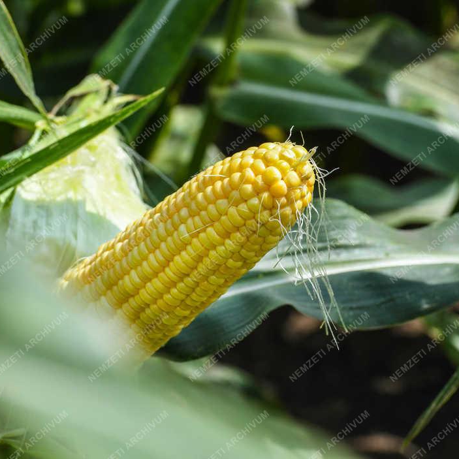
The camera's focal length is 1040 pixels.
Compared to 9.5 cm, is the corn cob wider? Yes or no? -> No.
